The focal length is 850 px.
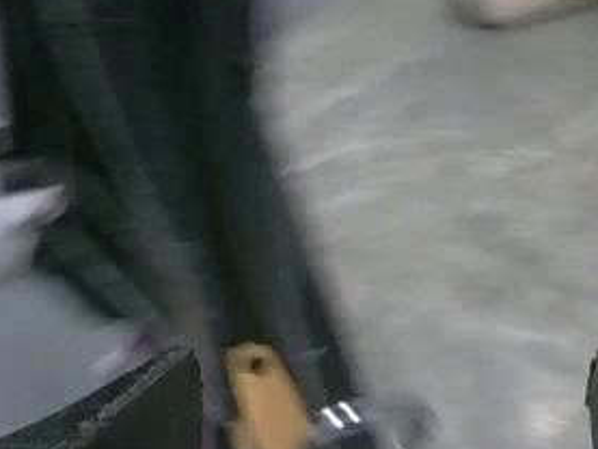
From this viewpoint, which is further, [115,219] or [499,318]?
[499,318]

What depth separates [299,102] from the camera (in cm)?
68.8

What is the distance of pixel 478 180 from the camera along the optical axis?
50.4 centimetres

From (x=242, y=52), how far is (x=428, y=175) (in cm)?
34.3

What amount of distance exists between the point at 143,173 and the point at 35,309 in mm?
636

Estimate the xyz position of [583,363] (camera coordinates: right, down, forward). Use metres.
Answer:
(0.136, 0.067, 0.389)

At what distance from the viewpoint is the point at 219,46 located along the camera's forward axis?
206 millimetres

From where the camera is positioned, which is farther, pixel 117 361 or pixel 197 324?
pixel 117 361

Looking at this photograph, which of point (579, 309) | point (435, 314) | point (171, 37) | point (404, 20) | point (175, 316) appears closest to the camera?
point (171, 37)

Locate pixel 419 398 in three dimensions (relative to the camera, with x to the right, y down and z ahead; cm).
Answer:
(6.5, 9.3, 44.9)

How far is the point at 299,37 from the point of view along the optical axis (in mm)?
744

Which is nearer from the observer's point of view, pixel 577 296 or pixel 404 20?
pixel 577 296

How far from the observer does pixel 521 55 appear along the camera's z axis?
53.5 cm

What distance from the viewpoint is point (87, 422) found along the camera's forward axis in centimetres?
11.0

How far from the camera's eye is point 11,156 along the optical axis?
24.7 centimetres

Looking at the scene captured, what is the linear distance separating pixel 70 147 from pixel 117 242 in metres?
0.030

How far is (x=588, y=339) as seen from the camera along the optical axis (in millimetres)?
395

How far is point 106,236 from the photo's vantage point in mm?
245

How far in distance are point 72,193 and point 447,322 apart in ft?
0.888

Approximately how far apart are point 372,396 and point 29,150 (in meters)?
0.279

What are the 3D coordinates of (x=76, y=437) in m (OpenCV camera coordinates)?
(-0.026, 0.025, 0.104)

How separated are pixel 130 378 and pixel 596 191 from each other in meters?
0.361

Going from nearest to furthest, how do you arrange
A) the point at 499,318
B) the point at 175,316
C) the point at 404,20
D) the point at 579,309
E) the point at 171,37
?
the point at 171,37 → the point at 175,316 → the point at 579,309 → the point at 499,318 → the point at 404,20
